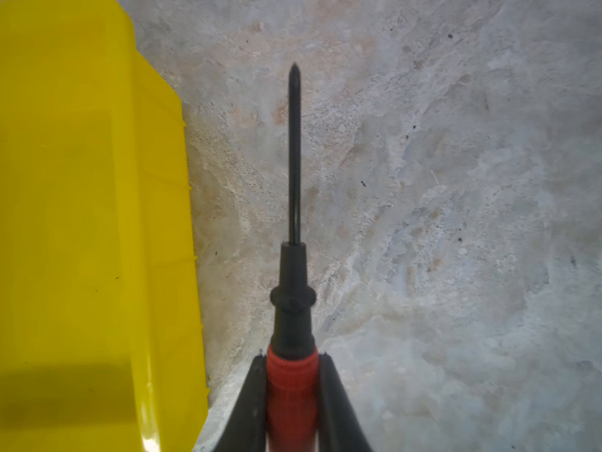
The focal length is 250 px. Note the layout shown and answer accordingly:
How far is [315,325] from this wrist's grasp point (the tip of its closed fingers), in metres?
0.092

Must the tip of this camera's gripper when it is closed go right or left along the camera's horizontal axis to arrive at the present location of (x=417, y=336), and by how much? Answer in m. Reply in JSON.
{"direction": "right", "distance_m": 0.086}

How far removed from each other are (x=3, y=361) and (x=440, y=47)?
1.272 feet

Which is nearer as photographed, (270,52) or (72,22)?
(72,22)

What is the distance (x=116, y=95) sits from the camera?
11.5cm

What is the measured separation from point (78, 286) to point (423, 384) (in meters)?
0.261

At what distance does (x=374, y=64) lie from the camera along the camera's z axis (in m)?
0.183

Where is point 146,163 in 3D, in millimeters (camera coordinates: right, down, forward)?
(-78, -29, 126)

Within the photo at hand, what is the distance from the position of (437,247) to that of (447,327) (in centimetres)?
5.4

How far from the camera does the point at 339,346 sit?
0.184 m

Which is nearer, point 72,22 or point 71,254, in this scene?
point 72,22

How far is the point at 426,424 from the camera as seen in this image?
18.4 cm

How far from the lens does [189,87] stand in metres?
0.184

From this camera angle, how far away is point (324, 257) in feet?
0.600

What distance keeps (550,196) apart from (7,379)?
1.360ft

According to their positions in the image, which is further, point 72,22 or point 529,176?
point 529,176

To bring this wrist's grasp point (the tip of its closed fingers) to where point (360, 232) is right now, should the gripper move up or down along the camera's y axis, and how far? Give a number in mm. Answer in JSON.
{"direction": "up", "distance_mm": 45}

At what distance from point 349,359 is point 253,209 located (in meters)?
0.123

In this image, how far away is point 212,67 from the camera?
18.4 cm

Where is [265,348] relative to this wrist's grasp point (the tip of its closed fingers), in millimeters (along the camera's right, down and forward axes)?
(-22, 33, 89)

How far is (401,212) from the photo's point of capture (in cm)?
18.3

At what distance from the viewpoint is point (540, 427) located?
0.598ft

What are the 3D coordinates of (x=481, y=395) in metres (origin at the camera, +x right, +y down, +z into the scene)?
(0.128, 0.112, 0.183)

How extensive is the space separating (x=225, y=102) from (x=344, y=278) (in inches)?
5.83

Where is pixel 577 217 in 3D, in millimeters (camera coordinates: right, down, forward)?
(192, -6, 182)
